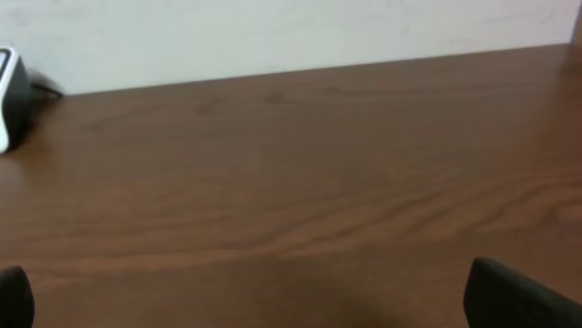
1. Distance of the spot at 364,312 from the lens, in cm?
Depth: 28.5 centimetres.
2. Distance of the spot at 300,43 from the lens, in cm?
Depth: 59.3 centimetres.
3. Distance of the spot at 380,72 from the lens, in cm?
Depth: 60.4 centimetres.
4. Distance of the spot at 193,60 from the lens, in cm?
Depth: 57.5 centimetres.
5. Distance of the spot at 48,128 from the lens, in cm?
Depth: 49.2 centimetres.
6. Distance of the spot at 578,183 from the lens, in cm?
Depth: 39.6 centimetres.
